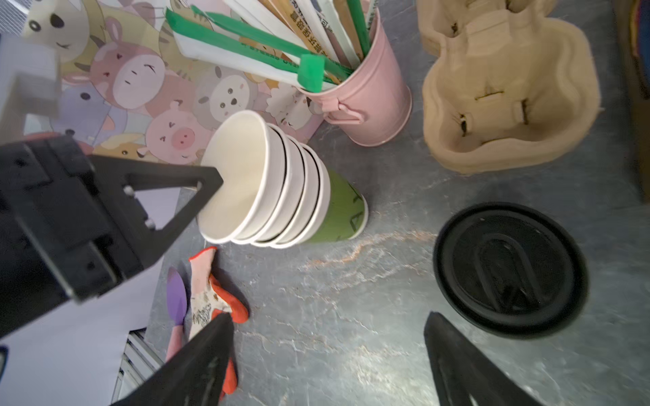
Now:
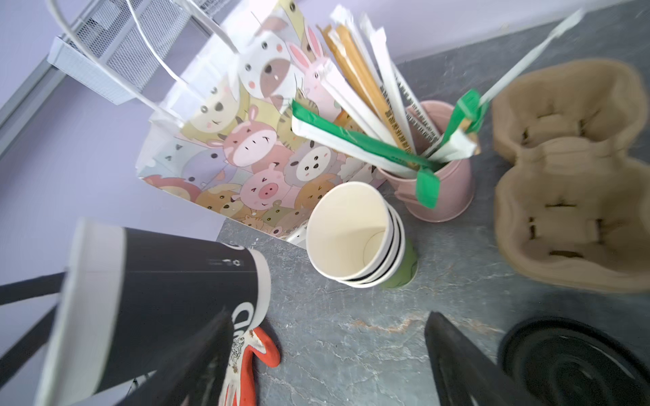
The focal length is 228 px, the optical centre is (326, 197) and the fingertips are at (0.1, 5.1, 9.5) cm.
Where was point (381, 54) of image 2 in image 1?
out of view
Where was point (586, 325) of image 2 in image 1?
[507, 203]
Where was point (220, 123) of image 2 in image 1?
[71, 48]
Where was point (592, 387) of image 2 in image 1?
[511, 257]
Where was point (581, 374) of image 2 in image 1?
[501, 247]
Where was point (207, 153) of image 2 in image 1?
[73, 93]
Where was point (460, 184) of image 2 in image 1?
[390, 91]
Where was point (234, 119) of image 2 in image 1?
[90, 40]
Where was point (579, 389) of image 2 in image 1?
[502, 262]
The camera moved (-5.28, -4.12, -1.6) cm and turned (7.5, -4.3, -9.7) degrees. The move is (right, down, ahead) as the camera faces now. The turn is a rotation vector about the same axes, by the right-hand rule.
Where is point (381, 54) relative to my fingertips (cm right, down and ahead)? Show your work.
Match in image 1: out of view, so can't triangulate
Estimated depth ≈ 19.1 cm
Right of the camera ≈ 4.6 cm
Down from the camera ≈ -11.2 cm
From the fingertips = (right, down, depth) - fingertips = (4.6, -11.2, 19.1) - (0.1, 5.1, 9.5) = (4.5, -16.3, 9.6) cm
Would closing now pinch that exact spot? no
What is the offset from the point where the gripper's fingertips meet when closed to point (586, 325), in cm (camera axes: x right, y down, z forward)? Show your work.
Match in image 1: (507, 203)
Lens distortion: small, but non-square pixels can throw off triangulation
Estimated depth ≈ 17.4 cm
Right of the camera ≈ 19.9 cm
Down from the camera ≈ 9.2 cm
From the fingertips = (right, down, depth) - fingertips = (19.9, 9.2, 17.4) - (0.1, 5.1, 9.5) = (19.8, 4.1, 7.9) cm
Would closing now pinch that exact spot? no
